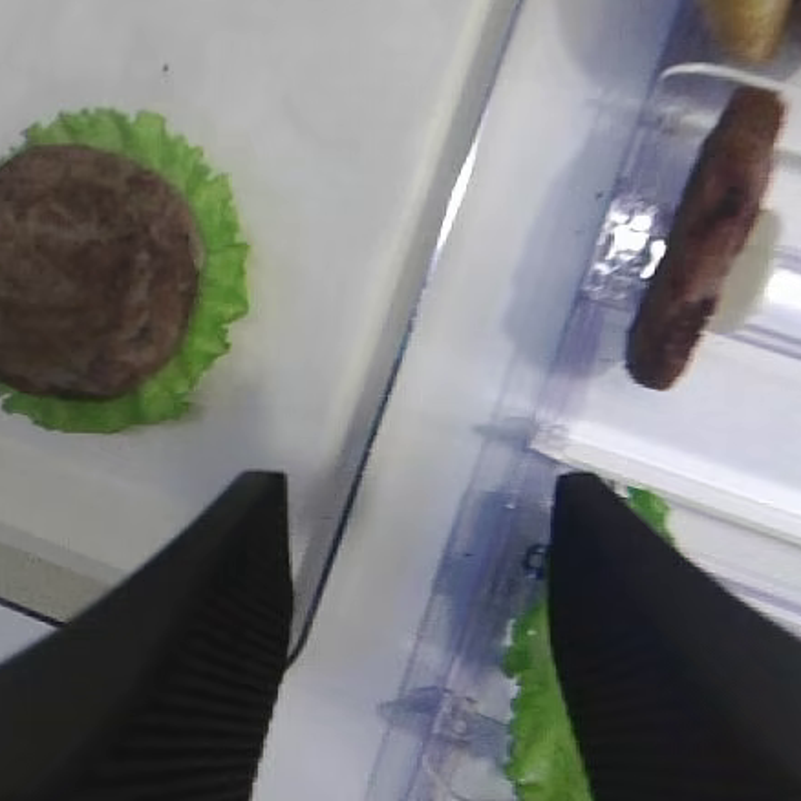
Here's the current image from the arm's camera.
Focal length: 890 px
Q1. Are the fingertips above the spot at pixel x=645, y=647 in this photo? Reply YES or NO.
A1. YES.

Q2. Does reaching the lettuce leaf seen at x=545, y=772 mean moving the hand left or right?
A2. Right.

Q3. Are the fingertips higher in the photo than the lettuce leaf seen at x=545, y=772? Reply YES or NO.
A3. YES.

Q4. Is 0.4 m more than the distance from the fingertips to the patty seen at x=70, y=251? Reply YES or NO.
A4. YES.

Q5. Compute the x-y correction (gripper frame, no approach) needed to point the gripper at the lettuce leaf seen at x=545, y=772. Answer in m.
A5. Right: 0.039 m; down: 0.166 m.

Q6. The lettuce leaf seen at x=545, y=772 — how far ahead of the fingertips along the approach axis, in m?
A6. 0.109 m.

